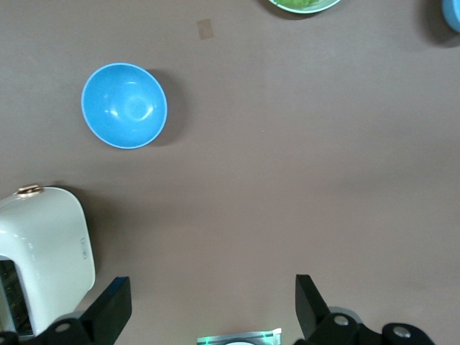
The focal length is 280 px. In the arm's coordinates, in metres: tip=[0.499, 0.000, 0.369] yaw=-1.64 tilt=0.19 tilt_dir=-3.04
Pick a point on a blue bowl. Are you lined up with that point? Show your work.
Blue bowl: pixel (123, 100)
Where the gripper would land: (219, 154)
Gap right in the image ≈ -0.163 m
Gap up in the image ≈ 0.104 m
Image right, in the arm's axes = (cos(yaw), sin(yaw)) = (cos(-1.64), sin(-1.64)) = (-0.069, -0.998)
Image up, in the arm's axes = (-sin(yaw), cos(yaw)) = (0.998, -0.069)
Move = gap right * image right + gap up * image up = -0.163 * (-0.069, -0.998) + 0.104 * (0.998, -0.069) = (0.115, 0.155) m
Target = tip + move = (0.499, 0.000) + (0.115, 0.155) = (0.614, 0.155) m
Distance to move = sqrt(0.115^2 + 0.155^2) = 0.193 m
Lined up (within 0.02 m)? 0.193 >= 0.02, so no
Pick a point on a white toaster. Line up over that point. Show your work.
White toaster: pixel (47, 262)
Where the gripper would land: (219, 154)
Gap right in the image ≈ -0.267 m
Gap up in the image ≈ -0.132 m
Image right, in the arm's axes = (cos(yaw), sin(yaw)) = (cos(-1.64), sin(-1.64)) = (-0.069, -0.998)
Image up, in the arm's axes = (-sin(yaw), cos(yaw)) = (0.998, -0.069)
Move = gap right * image right + gap up * image up = -0.267 * (-0.069, -0.998) + (-0.132) * (0.998, -0.069) = (-0.113, 0.276) m
Target = tip + move = (0.499, 0.000) + (-0.113, 0.276) = (0.386, 0.276) m
Distance to move = sqrt((-0.113)^2 + 0.276^2) = 0.298 m
Lined up to begin with (within 0.02 m)? 0.298 >= 0.02, so no
